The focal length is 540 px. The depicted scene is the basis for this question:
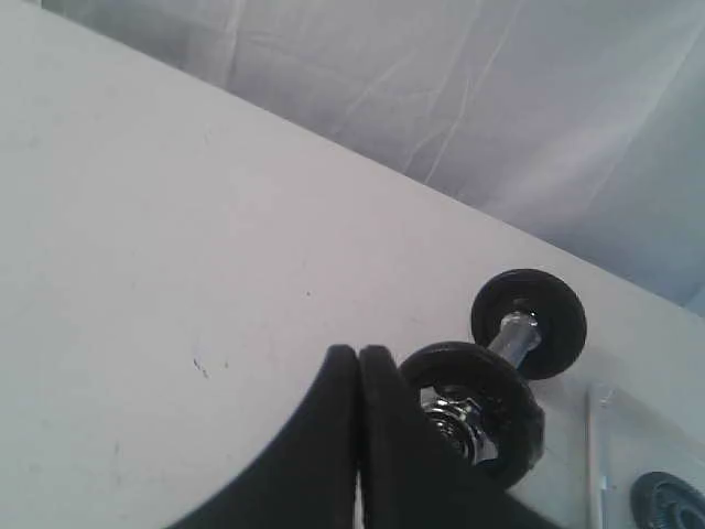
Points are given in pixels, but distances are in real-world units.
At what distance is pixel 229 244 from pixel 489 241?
354 mm

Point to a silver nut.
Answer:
[455, 420]

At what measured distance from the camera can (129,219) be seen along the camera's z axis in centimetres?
40.3

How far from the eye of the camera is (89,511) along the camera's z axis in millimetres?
237

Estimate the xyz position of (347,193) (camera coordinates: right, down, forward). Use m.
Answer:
(-0.003, -0.052, 0.600)

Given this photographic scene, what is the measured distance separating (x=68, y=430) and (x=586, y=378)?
44.9 cm

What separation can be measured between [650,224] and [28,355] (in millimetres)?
777

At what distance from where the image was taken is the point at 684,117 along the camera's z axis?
0.687 m

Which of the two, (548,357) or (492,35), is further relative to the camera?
(492,35)

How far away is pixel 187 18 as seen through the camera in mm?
681

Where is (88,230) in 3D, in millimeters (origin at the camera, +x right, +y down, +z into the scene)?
(-179, -6, 373)

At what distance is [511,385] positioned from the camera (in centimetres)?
31.7

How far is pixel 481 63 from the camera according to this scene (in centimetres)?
68.0

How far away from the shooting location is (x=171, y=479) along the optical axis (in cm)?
26.7

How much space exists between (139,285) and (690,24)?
0.662 meters

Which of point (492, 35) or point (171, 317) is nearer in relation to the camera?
point (171, 317)

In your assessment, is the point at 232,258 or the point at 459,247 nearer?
the point at 232,258

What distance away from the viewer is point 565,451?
0.425 m
